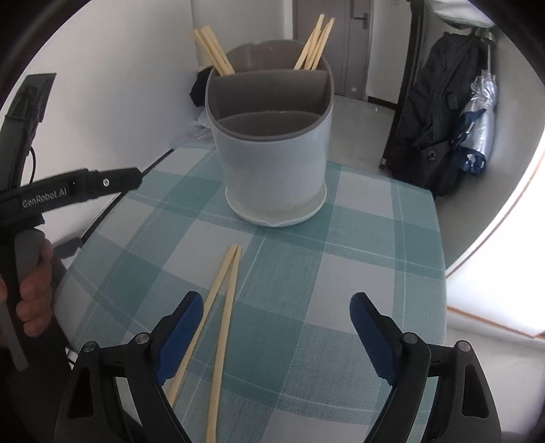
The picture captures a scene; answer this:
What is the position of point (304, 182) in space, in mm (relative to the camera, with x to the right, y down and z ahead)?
(23, -48, 180)

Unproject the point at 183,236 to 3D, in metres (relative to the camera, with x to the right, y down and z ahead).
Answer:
(-0.103, 0.000, 0.212)

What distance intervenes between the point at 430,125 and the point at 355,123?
4.309 ft

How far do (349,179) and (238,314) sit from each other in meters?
0.219

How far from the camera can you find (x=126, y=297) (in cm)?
16.5

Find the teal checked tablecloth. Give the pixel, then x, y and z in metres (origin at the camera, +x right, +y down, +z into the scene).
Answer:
(375,245), at (0.099, 0.009, 0.198)

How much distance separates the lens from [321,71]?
0.460 feet

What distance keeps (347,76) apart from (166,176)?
235.9 cm

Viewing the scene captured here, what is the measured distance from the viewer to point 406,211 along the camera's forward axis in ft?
0.746

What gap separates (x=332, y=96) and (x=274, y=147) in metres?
0.065

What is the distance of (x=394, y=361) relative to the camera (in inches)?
2.27

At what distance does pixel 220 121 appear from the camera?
141 millimetres

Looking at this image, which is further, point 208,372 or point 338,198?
point 338,198

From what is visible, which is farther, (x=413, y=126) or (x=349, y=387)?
(x=413, y=126)

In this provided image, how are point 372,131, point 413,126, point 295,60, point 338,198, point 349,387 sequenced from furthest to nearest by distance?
point 372,131 > point 413,126 > point 338,198 > point 295,60 > point 349,387

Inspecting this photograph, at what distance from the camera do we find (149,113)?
789mm

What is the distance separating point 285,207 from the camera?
0.195m

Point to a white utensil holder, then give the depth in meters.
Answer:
(273,164), 0.153 meters

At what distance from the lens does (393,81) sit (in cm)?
148.7

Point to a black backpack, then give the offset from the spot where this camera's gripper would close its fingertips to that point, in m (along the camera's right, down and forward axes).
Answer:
(436, 112), offset (0.306, -0.277, 0.136)
